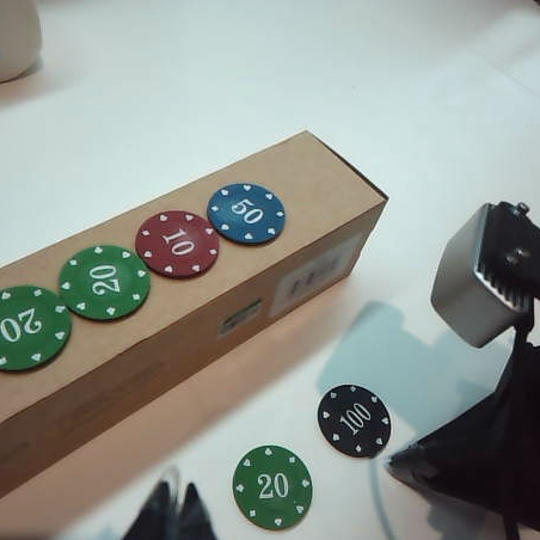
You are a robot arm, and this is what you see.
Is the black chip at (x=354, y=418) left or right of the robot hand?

right

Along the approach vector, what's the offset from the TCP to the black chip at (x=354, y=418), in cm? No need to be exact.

15 centimeters

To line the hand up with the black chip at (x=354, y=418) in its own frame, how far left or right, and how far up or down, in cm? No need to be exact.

7 centimeters right; 12 centimeters down

